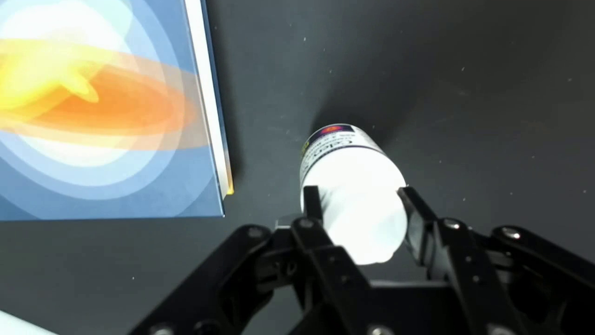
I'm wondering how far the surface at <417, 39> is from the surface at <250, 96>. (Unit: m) approx. 0.125m
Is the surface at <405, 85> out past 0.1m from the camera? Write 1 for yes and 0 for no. 1
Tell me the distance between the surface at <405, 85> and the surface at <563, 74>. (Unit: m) approx. 0.103m
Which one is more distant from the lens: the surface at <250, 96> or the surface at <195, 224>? the surface at <195, 224>
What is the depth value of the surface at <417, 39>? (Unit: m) approx. 0.233m
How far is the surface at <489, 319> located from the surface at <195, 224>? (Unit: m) approx. 0.274m
